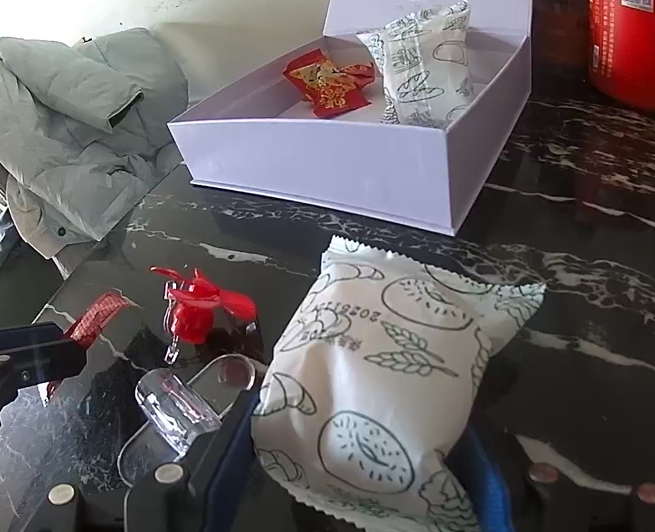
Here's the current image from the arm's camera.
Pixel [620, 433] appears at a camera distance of 101 mm.
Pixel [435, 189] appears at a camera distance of 179 mm.
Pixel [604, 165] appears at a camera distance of 206 mm.
